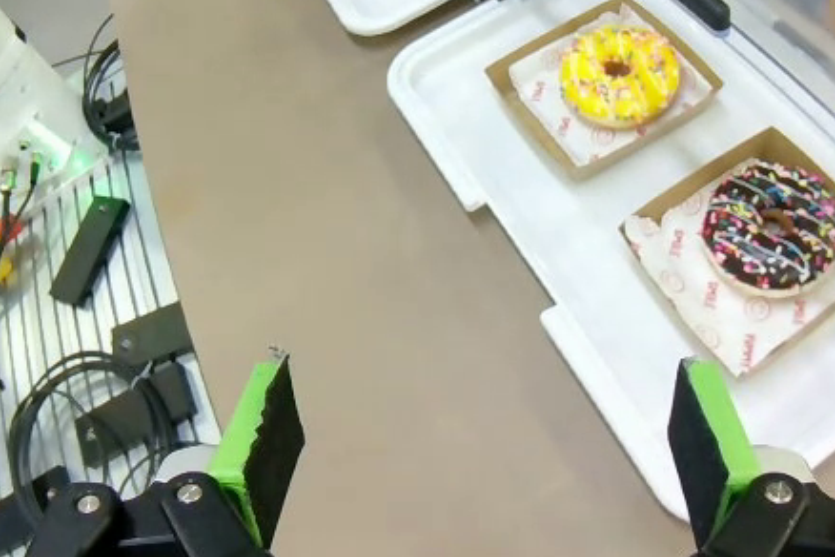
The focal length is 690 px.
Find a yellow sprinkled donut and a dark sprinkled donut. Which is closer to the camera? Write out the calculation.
Yellow sprinkled donut: pixel (620, 75), depth ≈ 53.9 cm
Dark sprinkled donut: pixel (773, 224), depth ≈ 41.8 cm
Comparison: 41.8 < 53.9
Closer: dark sprinkled donut
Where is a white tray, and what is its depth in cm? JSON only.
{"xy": [610, 327], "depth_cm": 44.5}
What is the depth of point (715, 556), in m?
0.07
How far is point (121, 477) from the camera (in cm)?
61.5
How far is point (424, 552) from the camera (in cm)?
39.5
